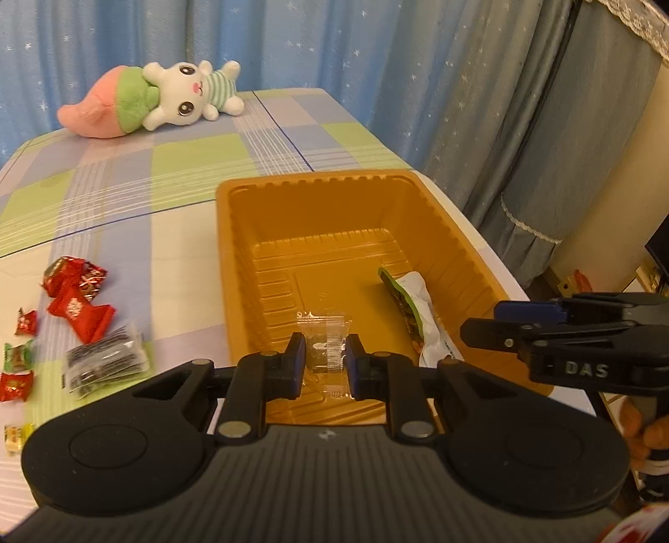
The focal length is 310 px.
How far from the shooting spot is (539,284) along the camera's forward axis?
1.308 metres

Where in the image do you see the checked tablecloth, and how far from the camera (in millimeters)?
(126, 200), 341 millimeters

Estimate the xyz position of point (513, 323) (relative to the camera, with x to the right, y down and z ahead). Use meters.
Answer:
(0.106, 0.033, 0.152)

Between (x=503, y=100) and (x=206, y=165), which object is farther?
(x=503, y=100)

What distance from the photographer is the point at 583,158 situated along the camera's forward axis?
786 millimetres

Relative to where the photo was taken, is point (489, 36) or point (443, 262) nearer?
point (443, 262)

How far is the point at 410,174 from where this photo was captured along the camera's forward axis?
33.1cm

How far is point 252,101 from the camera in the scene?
0.592 metres

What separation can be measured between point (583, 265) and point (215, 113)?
1.621 metres

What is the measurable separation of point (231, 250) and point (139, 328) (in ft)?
0.384

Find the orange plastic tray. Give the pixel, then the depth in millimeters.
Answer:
(318, 188), 306 millimeters

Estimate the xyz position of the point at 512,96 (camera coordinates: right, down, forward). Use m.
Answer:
(0.721, -0.653, 0.926)

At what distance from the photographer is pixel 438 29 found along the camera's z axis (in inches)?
25.62

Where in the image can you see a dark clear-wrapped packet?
(105, 363)

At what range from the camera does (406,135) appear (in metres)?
0.908

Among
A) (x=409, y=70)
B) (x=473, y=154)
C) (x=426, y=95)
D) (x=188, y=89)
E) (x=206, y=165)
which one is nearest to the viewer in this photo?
(x=206, y=165)

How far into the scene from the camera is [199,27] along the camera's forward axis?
51.2 centimetres

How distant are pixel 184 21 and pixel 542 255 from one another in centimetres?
153.5

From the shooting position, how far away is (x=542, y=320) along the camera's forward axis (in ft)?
0.557

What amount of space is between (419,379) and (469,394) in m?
0.016

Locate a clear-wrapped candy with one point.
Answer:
[324,348]
